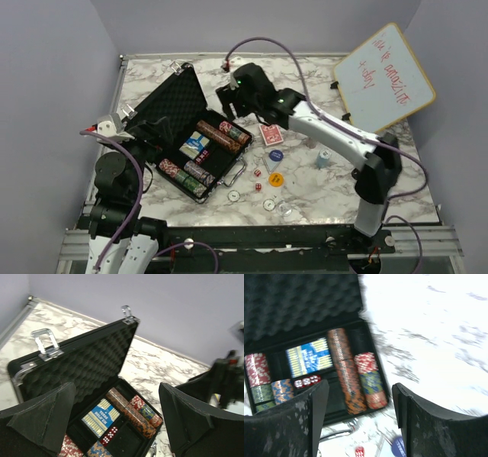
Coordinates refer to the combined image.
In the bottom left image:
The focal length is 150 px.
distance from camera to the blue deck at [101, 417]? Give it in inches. It's 15.8 inches away.
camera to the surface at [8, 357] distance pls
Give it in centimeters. About 42.0 centimeters from the camera.
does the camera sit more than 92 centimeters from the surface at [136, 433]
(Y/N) N
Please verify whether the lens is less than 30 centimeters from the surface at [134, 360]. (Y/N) N
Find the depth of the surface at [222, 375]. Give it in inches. The camera is 9.4 inches from the surface at [222, 375].
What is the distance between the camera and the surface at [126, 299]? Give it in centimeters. Its depth is about 63.1 centimeters.
